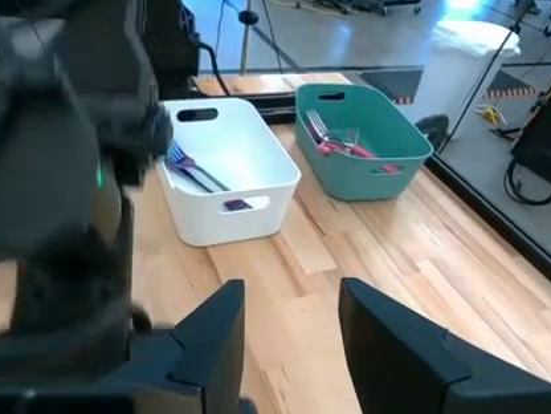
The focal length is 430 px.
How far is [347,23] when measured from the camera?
407.1 cm

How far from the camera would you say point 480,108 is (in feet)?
9.93

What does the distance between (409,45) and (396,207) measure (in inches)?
143.93

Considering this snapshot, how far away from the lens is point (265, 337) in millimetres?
403

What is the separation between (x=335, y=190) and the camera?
1.899ft

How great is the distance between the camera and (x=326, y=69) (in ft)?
10.41

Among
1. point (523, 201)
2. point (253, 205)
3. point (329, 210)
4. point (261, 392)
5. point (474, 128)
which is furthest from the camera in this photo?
point (474, 128)

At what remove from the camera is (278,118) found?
718 millimetres

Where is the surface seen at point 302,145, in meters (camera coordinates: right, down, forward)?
(0.040, -0.091, 0.644)

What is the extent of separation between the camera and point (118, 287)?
8.18 inches

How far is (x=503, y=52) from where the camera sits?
221.6cm

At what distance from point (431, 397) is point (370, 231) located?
0.49 metres

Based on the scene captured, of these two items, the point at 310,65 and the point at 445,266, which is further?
the point at 310,65

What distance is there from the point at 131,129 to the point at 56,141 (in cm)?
7.7

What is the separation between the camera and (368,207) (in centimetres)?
58.7

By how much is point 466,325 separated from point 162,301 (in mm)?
317

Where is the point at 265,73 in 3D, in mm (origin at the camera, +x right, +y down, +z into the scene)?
(-69, -902, 2944)

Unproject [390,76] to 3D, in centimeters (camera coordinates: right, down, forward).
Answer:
(84.1, -95.7, 322.2)

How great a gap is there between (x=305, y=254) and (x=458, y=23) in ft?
7.48

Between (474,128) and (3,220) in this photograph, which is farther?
(474,128)

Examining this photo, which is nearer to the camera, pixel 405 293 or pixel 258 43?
pixel 405 293

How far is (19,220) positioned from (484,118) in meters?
3.22

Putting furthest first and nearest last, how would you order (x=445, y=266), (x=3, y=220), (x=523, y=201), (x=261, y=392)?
1. (x=523, y=201)
2. (x=445, y=266)
3. (x=261, y=392)
4. (x=3, y=220)
